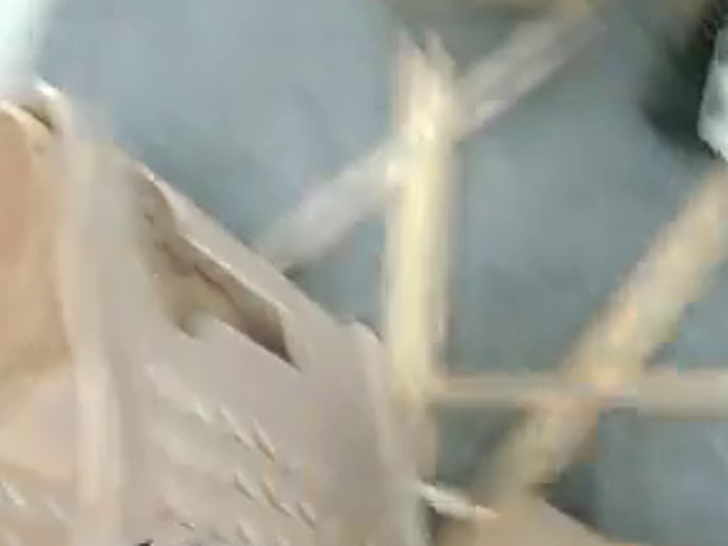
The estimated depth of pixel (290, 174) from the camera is 19.3 inches.
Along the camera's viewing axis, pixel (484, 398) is 15.6 inches out.
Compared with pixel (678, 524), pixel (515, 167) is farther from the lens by 3.5 inches.
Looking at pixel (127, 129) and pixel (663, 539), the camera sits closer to pixel (663, 539).
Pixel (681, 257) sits 15.4 inches from the camera.
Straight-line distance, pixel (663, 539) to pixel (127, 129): 13.2 inches.
